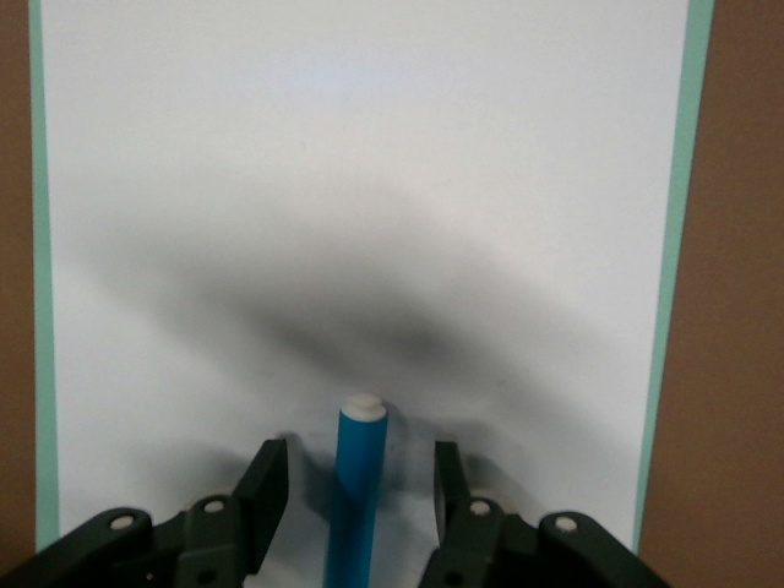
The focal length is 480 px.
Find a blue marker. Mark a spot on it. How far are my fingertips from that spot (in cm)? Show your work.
Where the fingertips would meet: at (363, 468), depth ≈ 16.4 cm
Blue marker: at (358, 491), depth ≈ 15.9 cm
Ahead = object depth - fingertip depth = 15.9 - 16.4 = -0.5 cm
Right of the fingertips ≈ -0.2 cm
Down from the fingertips ≈ 0.6 cm
Distance = sqrt(ahead^2 + right^2 + down^2) = sqrt((-0.5)^2 + (-0.2)^2 + 0.6^2) = 0.8 cm
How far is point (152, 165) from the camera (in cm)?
15.9
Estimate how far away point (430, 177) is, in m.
0.159
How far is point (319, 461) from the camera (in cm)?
17.0
